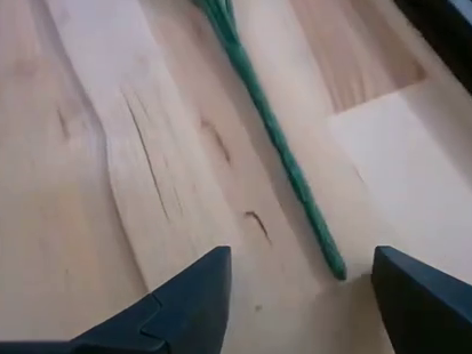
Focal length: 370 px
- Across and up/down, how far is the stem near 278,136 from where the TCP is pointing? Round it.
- Left by 1 cm, up by 3 cm
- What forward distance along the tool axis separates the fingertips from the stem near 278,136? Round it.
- About 3 cm
